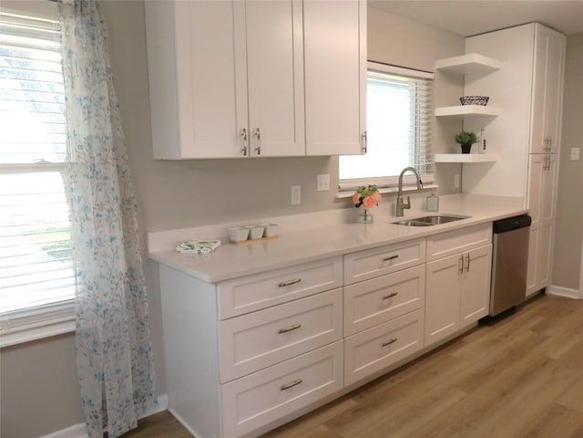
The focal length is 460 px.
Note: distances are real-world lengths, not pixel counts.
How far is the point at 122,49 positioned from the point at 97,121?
40 centimetres

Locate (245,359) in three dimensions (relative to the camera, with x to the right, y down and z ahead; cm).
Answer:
(-20, 61, 201)

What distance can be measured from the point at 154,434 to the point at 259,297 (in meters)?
0.91

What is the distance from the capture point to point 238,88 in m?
2.16

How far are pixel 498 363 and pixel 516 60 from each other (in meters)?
2.42

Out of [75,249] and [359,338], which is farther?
[359,338]

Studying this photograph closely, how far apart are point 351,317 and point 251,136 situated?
1.07 metres

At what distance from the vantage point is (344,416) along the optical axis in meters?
2.36

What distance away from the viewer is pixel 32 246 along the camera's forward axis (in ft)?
6.50

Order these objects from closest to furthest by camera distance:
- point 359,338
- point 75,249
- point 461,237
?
point 75,249, point 359,338, point 461,237

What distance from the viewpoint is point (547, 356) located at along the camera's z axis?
9.94ft

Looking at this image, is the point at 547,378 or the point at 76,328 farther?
the point at 547,378

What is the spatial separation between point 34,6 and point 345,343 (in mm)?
2100

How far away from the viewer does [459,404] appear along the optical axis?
2463mm

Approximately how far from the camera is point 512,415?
236cm

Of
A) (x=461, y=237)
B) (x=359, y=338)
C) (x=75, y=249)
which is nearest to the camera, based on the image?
(x=75, y=249)

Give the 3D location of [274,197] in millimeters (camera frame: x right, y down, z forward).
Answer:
(-102, -130, 2779)

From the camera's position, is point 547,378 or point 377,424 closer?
point 377,424

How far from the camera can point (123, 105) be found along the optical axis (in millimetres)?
2188

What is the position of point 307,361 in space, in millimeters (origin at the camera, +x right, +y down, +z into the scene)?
(78, 698, 2242)

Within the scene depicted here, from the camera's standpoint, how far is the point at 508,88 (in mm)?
3828

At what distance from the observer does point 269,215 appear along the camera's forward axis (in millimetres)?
2756

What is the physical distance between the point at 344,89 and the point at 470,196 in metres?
2.09
